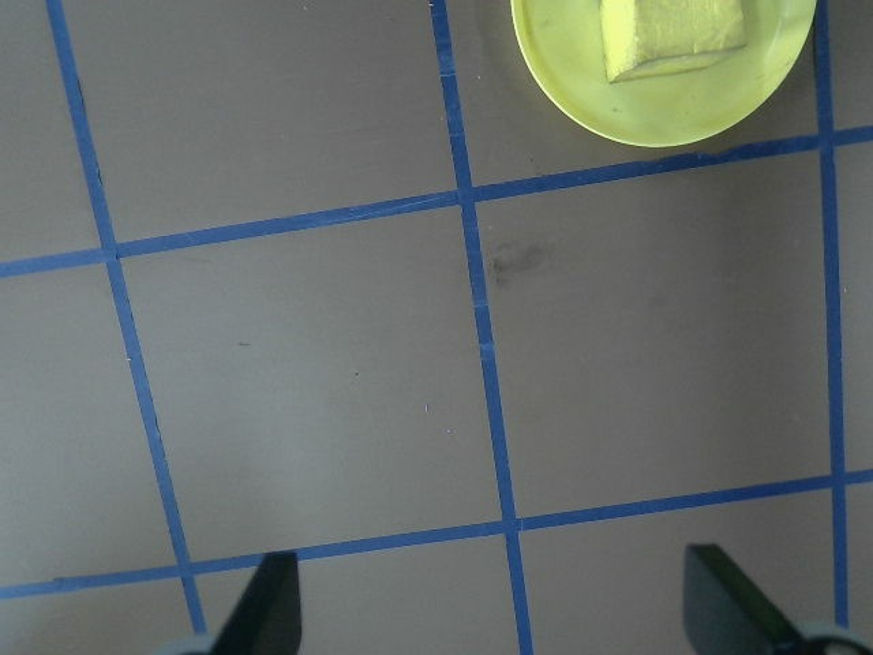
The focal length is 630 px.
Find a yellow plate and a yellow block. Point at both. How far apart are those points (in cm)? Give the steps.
Yellow plate: at (669, 109), depth ≈ 40.6 cm
Yellow block: at (652, 37), depth ≈ 34.5 cm
Difference across the image ≈ 3.6 cm
Depth difference = 40.6 - 34.5 = 6.1 cm
Total distance = sqrt(difference across the image^2 + depth difference^2) = sqrt(3.6^2 + 6.1^2) = 7.1 cm
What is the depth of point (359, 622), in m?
0.484
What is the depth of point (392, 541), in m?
0.470
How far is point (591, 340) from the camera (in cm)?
44.0
